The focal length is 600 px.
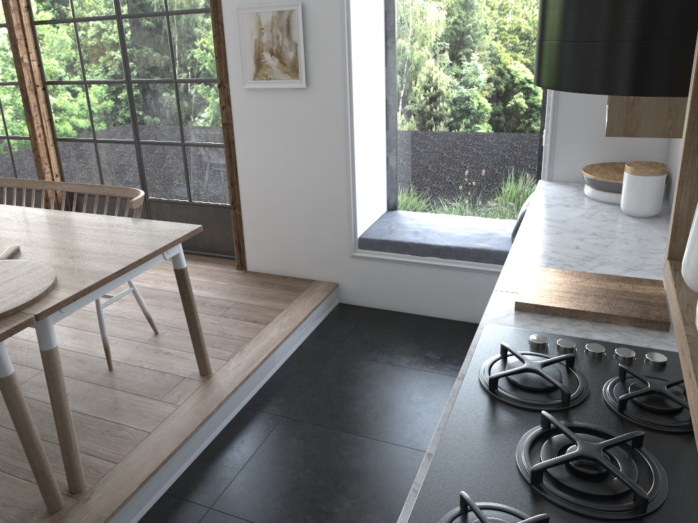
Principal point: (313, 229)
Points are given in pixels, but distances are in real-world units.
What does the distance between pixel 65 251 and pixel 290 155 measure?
1611 mm

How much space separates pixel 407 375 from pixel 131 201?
165cm

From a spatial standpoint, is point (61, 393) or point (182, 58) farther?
point (182, 58)

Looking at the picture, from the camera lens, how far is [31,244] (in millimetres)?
2617

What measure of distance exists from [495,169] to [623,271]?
1.88m

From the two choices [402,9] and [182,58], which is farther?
[182,58]

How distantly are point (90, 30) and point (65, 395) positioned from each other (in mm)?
2984

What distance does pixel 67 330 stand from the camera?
11.3 feet

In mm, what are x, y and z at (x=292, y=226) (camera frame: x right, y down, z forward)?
(-139, -18, 3884)

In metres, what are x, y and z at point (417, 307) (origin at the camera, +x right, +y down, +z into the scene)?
(0.63, 0.48, 3.69)

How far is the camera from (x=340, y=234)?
3.76 metres

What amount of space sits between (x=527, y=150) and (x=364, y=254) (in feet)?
3.89

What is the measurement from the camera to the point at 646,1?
0.76m

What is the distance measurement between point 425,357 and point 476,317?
0.50 metres

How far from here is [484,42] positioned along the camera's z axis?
11.8 ft

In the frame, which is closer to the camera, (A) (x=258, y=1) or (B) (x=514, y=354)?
(B) (x=514, y=354)

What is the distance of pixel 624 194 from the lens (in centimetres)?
252

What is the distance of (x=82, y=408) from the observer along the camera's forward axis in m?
2.72

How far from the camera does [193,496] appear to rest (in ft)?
7.74

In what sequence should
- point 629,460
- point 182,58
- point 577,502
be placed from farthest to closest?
point 182,58 > point 629,460 > point 577,502

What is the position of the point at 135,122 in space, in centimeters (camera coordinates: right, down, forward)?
(-129, -77, 433)

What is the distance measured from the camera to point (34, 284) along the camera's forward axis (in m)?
2.13

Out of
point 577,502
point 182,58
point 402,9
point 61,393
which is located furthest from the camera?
point 182,58
